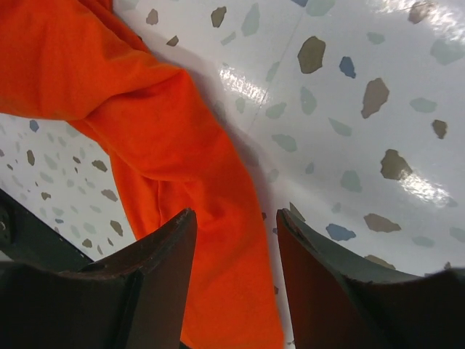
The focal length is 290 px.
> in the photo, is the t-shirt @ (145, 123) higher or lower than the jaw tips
higher
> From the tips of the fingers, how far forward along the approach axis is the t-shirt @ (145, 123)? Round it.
6 cm
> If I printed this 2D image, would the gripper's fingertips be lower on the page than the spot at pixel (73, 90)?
yes
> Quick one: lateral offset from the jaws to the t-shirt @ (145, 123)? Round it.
6 cm left
